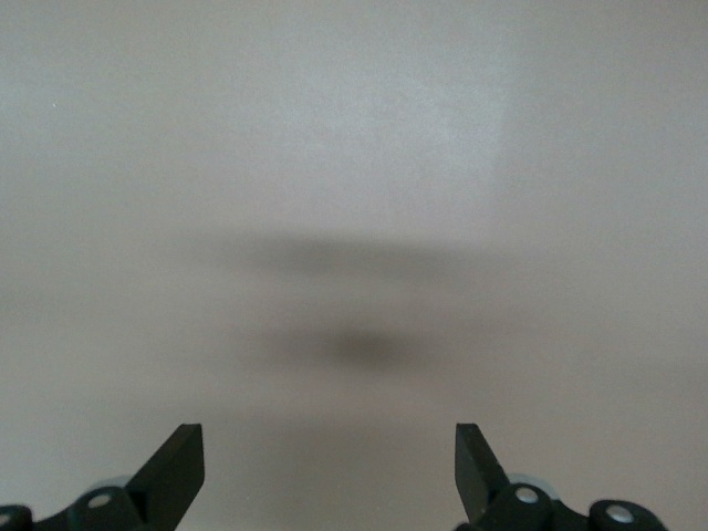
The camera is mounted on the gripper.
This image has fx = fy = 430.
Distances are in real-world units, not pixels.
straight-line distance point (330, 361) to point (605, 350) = 25.2 cm
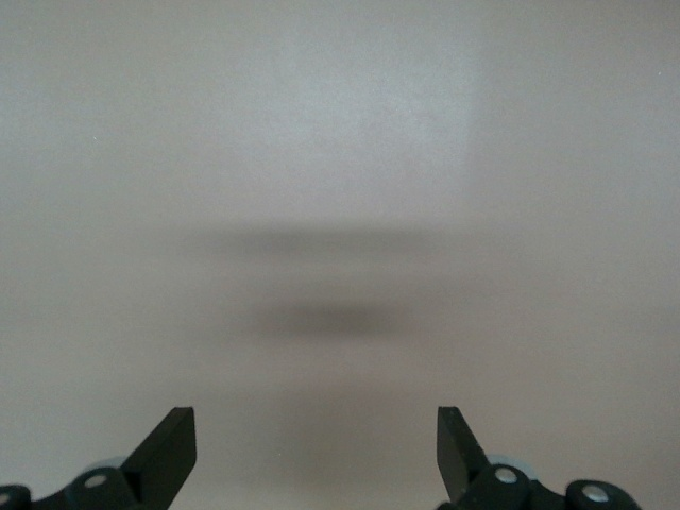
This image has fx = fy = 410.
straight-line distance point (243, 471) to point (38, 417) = 25.2 cm
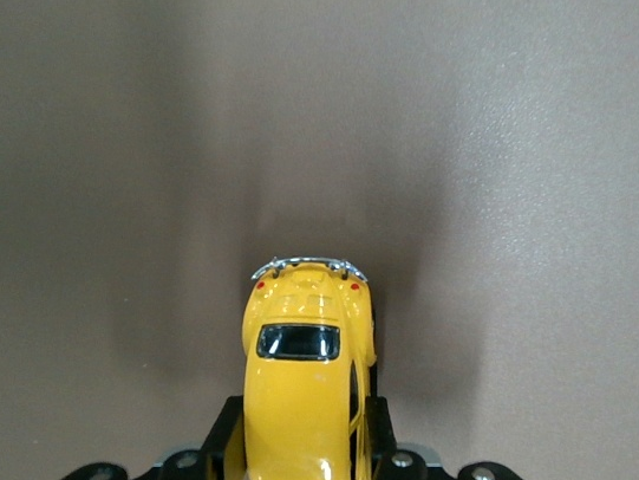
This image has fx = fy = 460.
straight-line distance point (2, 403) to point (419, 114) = 20.9 cm
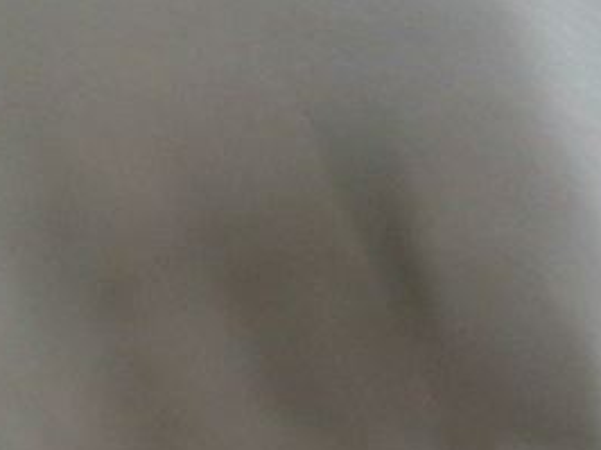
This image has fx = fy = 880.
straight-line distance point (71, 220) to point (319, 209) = 5.6 cm
